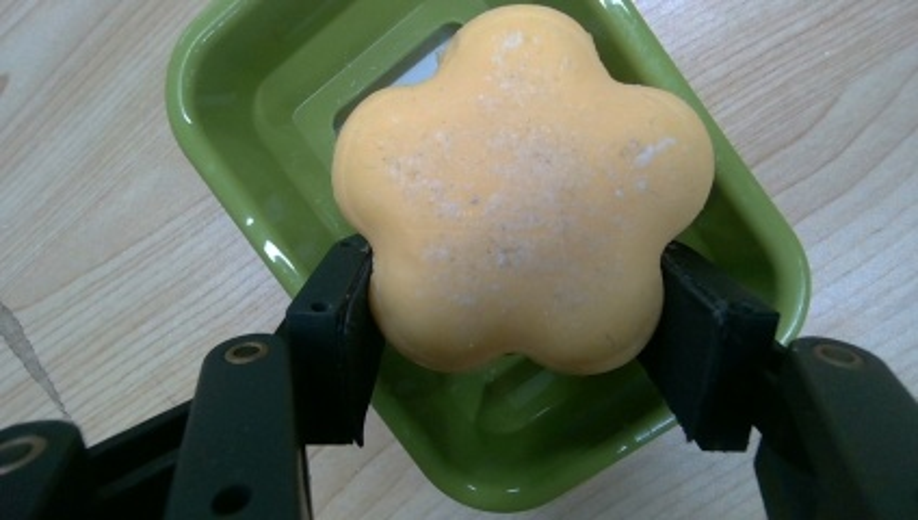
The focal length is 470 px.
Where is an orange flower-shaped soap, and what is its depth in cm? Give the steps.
Location: (525, 172)
Edges: (368, 98), (659, 313)
Span in pixels = √((659 - 368)² + (313 - 98)²) = 362 px
Actual span ≈ 5.9 cm
Depth = focal length · actual span / span in pixels = 470 · 5.9 / 362 = 7.7 cm
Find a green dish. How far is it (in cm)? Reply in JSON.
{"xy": [512, 430], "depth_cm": 12.3}
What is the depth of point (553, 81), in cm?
7.0
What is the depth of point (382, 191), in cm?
7.3
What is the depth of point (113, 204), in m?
0.143
